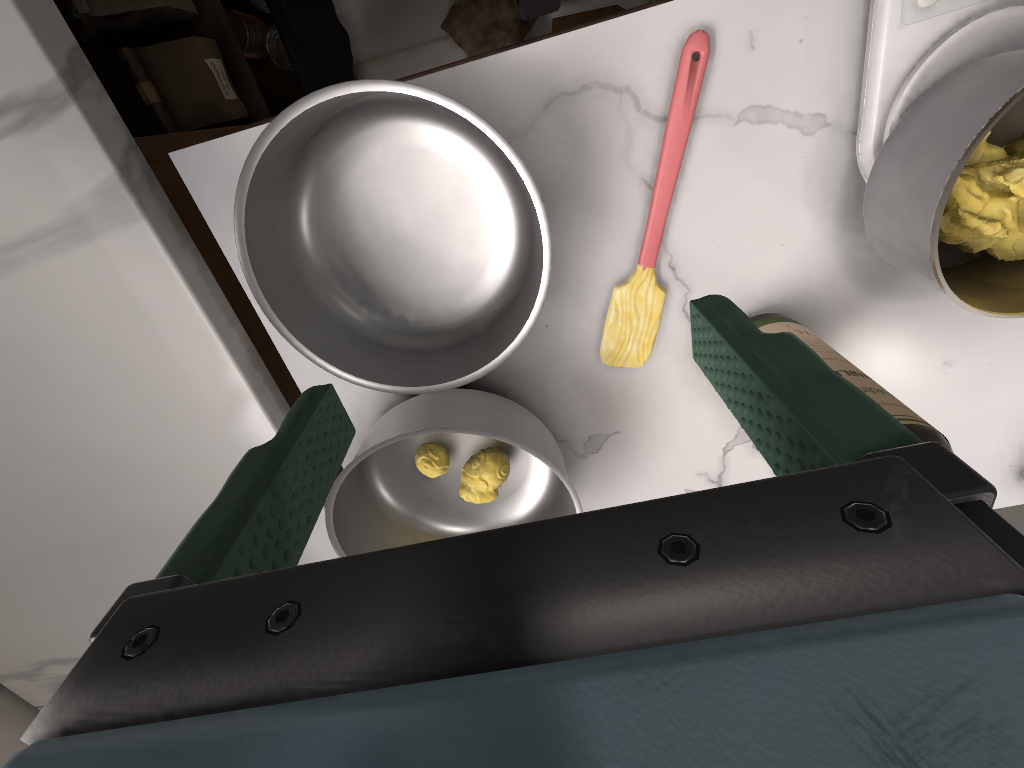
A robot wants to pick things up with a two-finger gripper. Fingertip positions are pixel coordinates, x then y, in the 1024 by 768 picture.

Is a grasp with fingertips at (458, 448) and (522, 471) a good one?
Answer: Yes

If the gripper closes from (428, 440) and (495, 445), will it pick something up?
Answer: No

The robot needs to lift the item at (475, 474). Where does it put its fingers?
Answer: [[452, 467], [517, 469]]

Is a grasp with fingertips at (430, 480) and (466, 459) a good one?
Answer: No

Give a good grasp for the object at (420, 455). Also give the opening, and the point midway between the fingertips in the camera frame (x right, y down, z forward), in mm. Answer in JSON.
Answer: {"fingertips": [[406, 449], [458, 458]], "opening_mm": 57, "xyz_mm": [-87, 77, 537]}

